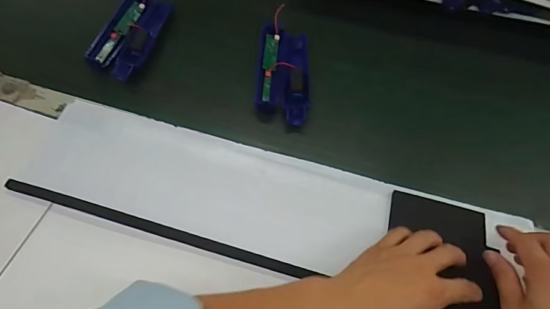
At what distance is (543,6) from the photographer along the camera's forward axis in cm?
54.8

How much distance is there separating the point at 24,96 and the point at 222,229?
1.121 feet

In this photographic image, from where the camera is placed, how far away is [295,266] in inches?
16.12

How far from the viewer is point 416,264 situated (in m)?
0.318

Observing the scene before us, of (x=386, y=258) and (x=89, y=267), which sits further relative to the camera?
(x=89, y=267)

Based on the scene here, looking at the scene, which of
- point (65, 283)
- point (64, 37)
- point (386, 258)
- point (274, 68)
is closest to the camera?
point (386, 258)

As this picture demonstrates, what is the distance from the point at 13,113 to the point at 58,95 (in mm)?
59

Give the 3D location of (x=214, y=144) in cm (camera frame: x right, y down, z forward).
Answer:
(-7.8, -1.3, 47.0)

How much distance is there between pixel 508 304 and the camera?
0.328m

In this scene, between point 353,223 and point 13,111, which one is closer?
point 353,223

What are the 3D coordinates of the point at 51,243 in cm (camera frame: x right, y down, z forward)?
(-25.1, 9.9, 41.1)

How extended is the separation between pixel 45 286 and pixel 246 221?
229 mm

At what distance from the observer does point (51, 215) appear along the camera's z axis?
41.8 centimetres

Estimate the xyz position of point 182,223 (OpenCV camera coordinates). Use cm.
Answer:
(-11.1, 8.3, 43.9)

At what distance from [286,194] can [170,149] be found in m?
0.161

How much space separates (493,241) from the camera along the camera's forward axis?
0.406 metres

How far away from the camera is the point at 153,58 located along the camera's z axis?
568 mm

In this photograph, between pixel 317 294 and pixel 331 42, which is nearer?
pixel 317 294

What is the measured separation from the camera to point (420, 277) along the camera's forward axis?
0.308 meters

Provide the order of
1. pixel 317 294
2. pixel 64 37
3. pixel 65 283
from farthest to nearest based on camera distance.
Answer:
pixel 64 37
pixel 65 283
pixel 317 294

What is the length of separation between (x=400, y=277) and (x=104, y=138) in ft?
1.276

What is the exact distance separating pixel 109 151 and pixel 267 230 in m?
0.228

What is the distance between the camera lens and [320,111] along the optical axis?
57.7 cm
